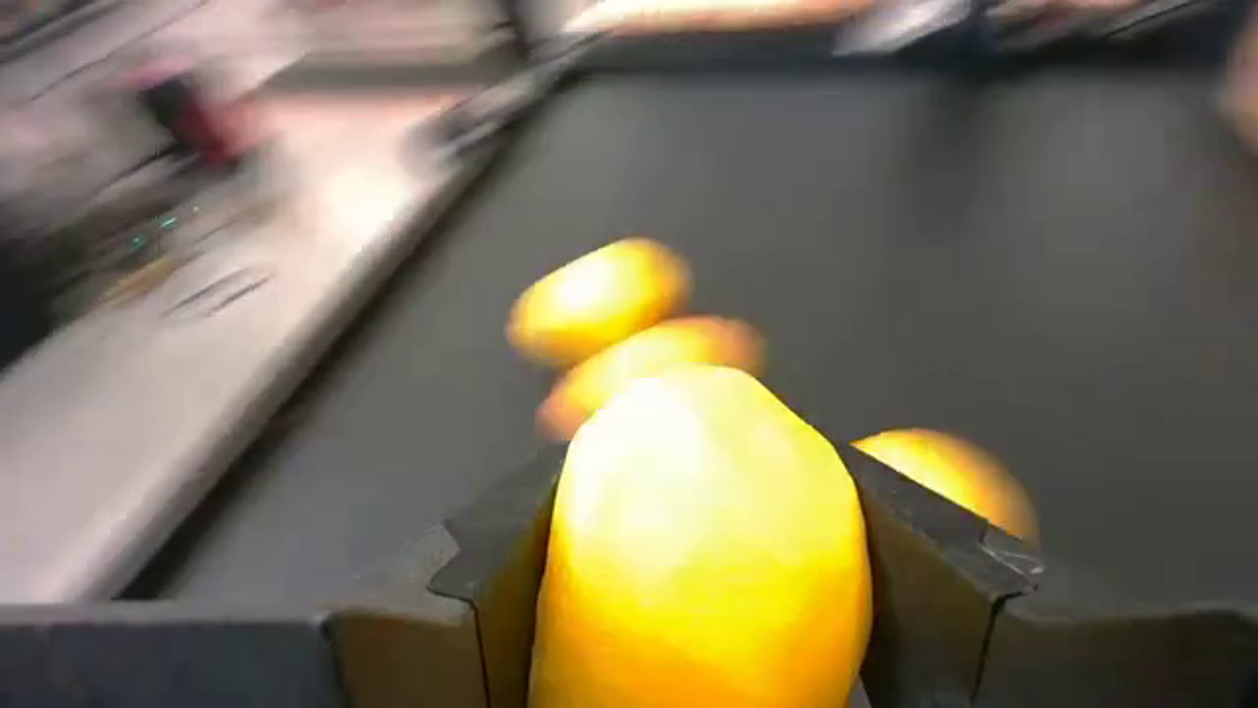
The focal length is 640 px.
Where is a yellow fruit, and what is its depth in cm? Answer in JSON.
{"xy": [704, 602], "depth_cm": 6.8}
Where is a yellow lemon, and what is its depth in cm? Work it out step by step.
Location: (732, 341)
Endpoints: (540, 405), (754, 332)
Size in the image = sqrt((754 - 540)^2 + (405 - 332)^2) = 226 px
Real size ≈ 12.7 cm
Depth = focal length * real size / size in the image = 640 * 12.7 / 226 = 36.0 cm
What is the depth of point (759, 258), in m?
0.403
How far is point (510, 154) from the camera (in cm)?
55.2
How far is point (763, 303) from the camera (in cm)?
37.5
